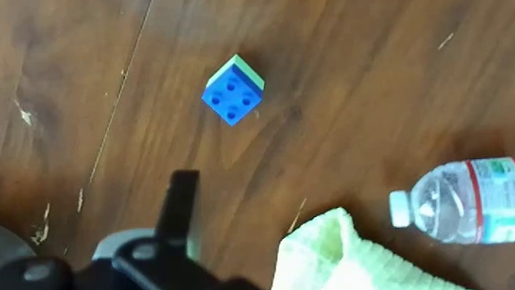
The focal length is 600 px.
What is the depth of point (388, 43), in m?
0.460
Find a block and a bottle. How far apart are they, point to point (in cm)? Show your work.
Block: at (234, 94), depth ≈ 44.5 cm
Bottle: at (495, 197), depth ≈ 43.9 cm
Offset across the image ≈ 20.6 cm
Depth offset = 44.5 − 43.9 = 0.6 cm
Straight-line distance = √(offset across the image² + depth offset²) = √(20.6² + 0.6²) = 20.6 cm
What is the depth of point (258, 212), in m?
0.533
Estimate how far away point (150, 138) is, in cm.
51.2
